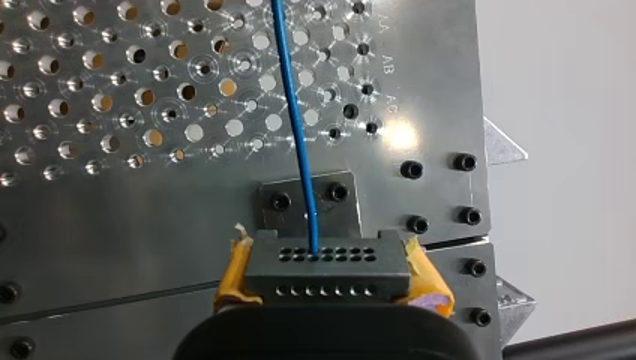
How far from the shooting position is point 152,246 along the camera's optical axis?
23.2 centimetres

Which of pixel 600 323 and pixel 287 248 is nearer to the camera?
pixel 287 248

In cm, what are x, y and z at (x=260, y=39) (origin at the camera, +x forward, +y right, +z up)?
(22.4, -3.0, 7.6)

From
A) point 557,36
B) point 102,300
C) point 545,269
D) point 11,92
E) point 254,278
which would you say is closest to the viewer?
point 254,278

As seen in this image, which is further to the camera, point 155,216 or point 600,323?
point 600,323

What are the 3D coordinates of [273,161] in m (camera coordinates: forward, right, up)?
(0.233, -0.024, 0.016)

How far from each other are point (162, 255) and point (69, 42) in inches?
4.37

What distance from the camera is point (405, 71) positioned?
23.6 centimetres

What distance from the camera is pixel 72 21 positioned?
21.1 cm

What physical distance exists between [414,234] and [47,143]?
0.192 metres

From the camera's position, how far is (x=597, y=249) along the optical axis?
0.310 m

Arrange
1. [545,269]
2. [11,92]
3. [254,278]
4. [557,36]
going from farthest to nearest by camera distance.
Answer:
[545,269], [557,36], [11,92], [254,278]

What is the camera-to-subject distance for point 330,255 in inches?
5.01

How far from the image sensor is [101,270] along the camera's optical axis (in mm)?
230

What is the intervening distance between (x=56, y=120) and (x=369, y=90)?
15.4 cm

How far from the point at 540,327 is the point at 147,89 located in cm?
29.8

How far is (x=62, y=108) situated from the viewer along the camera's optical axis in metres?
0.216

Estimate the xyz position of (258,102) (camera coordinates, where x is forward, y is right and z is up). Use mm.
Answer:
(228, -31, 45)

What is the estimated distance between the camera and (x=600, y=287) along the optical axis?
318 millimetres

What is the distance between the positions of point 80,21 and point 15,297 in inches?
5.45

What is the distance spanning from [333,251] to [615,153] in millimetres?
255

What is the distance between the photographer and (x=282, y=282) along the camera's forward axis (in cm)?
11.9

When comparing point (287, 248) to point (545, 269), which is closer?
point (287, 248)
